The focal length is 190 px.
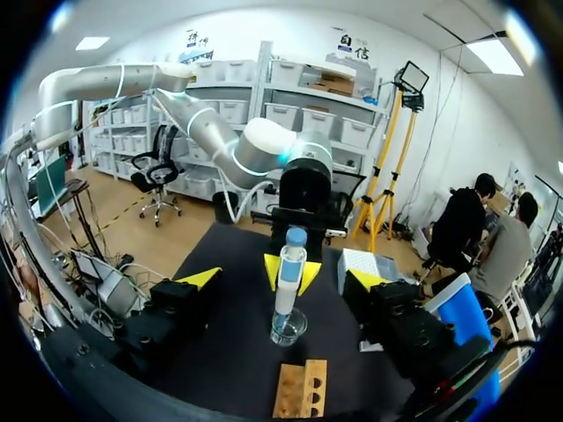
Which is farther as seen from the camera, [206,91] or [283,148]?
[206,91]

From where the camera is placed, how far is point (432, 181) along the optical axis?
1.897 metres

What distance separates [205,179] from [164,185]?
72.8 cm

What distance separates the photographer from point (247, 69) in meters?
1.342

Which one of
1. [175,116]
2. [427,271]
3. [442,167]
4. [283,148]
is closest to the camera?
[283,148]

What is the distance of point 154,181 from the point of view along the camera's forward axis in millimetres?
1357

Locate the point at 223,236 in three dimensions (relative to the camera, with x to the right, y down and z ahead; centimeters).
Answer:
(-20.3, 10.0, 58.7)

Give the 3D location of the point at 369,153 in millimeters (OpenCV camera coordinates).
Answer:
(759, -470, 1498)

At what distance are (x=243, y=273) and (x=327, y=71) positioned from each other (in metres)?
1.748

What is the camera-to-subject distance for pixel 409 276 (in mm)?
1500

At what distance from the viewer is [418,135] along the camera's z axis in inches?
66.74

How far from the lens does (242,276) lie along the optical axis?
0.463 metres

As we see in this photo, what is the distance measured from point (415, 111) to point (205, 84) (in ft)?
6.629

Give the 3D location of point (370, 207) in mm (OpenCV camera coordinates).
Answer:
(789, 19, 1588)

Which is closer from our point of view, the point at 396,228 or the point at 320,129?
the point at 320,129

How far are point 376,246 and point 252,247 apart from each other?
1.786m

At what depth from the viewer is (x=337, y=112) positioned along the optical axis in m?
1.755

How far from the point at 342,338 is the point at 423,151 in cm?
234.6

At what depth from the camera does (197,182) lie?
1.856m

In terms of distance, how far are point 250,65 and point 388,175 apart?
192.6cm

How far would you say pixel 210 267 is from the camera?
46.4 centimetres

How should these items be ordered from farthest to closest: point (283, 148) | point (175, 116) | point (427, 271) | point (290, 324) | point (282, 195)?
point (427, 271)
point (175, 116)
point (283, 148)
point (290, 324)
point (282, 195)
